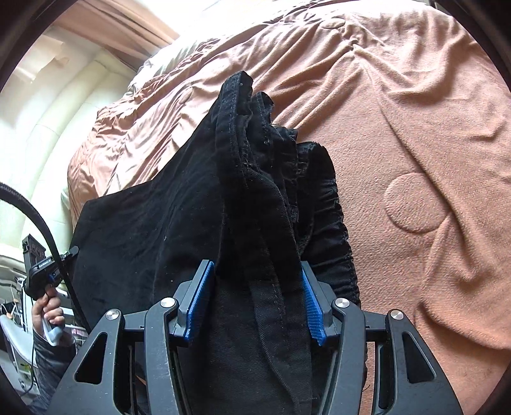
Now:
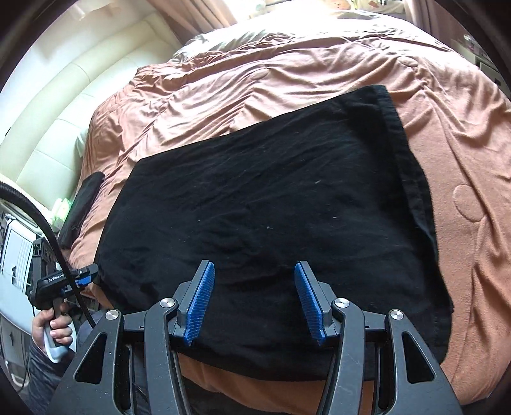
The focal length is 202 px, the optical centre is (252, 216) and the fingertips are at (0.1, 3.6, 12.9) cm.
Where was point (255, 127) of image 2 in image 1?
[169, 166]
